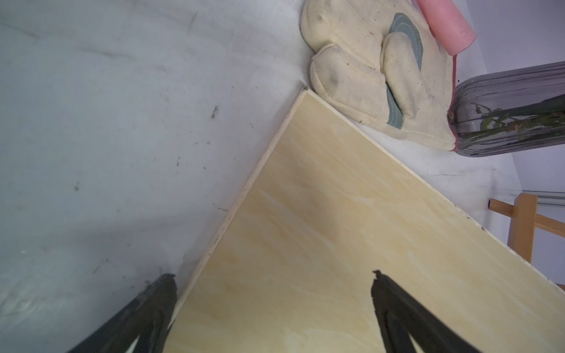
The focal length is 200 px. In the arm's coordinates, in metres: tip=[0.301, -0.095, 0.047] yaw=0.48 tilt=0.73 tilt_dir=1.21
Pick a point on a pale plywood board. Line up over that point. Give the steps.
Pale plywood board: pixel (338, 215)
Spot straight below the gripper: (263, 273)
Error right in the picture ~ 0.051 m
Error up in the picture ~ 0.025 m
Picture right, in the arm's axes = (cos(yaw), sin(yaw)) = (cos(0.48), sin(0.48)) = (0.887, 0.462)
Picture up, in the arm's axes = (-sin(yaw), cos(yaw)) = (-0.462, 0.887)
Move = error right * picture right + error up * picture up = 0.051 * (0.887, 0.462) + 0.025 * (-0.462, 0.887) = (0.034, 0.046) m
Goal = tip + move = (0.301, -0.095) + (0.034, 0.046) = (0.335, -0.049) m
Distance to move = sqrt(0.034**2 + 0.046**2) = 0.057 m
Lined up before the move (within 0.02 m)? 0.057 >= 0.02, so no
